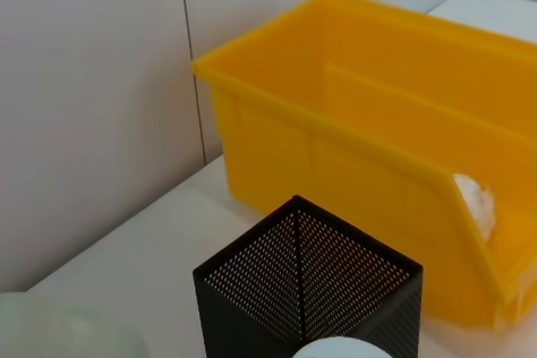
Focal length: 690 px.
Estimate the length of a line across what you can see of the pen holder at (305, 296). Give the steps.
Actual size ≈ 9.7 cm
Edge pixels: (193, 276), (422, 276)
Size in the image = 422 - 193 = 229 px
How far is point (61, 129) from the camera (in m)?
0.45
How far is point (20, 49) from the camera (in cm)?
41.3
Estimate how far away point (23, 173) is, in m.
0.44
